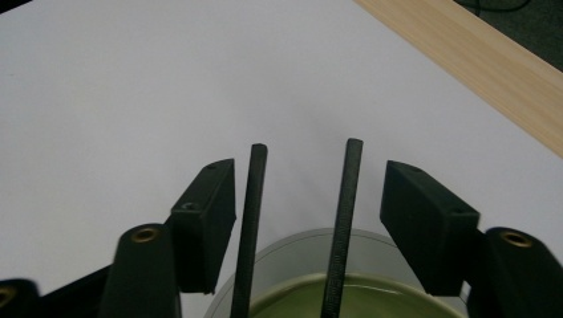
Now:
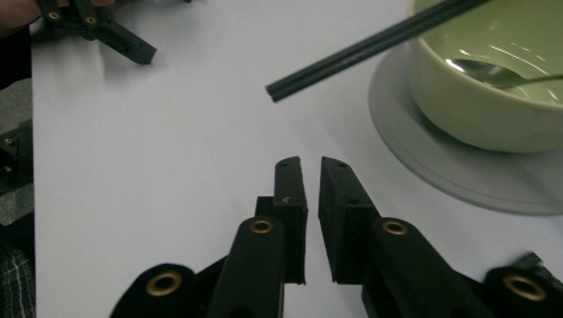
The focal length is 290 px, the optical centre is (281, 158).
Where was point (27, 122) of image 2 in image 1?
out of view
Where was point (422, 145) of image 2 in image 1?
out of view
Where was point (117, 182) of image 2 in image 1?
out of view
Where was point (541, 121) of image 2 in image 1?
out of view
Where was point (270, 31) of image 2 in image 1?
[51, 252]
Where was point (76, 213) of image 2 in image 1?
out of view
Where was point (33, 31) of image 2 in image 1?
out of view
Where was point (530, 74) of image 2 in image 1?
out of view
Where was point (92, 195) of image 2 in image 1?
out of view
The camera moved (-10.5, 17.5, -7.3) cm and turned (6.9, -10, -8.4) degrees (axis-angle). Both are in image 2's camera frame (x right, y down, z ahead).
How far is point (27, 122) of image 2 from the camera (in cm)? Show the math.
In image 1: out of view, so can't triangulate
Estimated depth ≈ 129.4 cm
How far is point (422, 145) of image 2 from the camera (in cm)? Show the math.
In image 1: out of view, so can't triangulate
Estimated depth ≈ 18.0 cm
